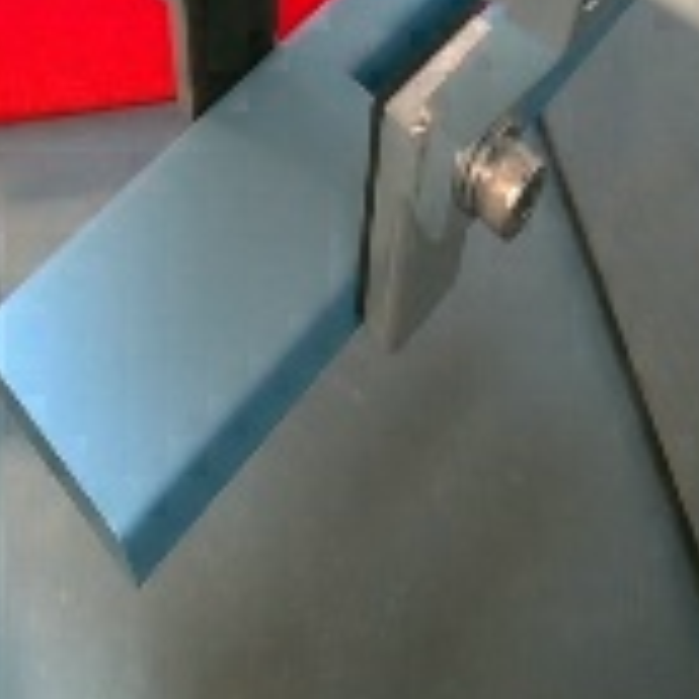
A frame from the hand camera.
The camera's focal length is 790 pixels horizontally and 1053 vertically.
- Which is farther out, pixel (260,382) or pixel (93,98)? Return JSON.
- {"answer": "pixel (93,98)"}
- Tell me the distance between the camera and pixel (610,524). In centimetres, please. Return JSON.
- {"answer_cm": 24.2}
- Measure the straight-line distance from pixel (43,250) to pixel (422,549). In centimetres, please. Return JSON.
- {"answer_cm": 15.3}
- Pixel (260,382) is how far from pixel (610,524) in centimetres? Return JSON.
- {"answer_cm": 14.8}
